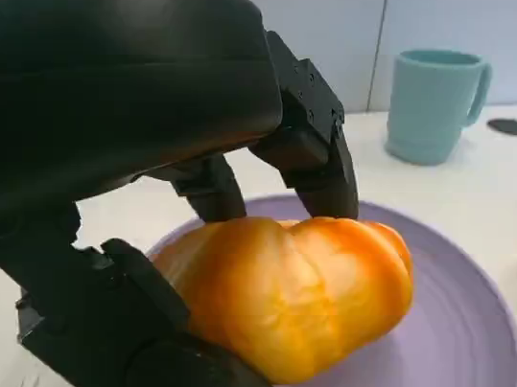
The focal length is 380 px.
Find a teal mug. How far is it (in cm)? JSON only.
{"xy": [441, 86], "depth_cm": 32.5}
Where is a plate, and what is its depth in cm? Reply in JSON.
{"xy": [437, 386], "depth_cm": 18.3}
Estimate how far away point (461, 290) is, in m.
0.218
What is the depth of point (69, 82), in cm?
5.6
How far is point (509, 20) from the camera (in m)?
0.444
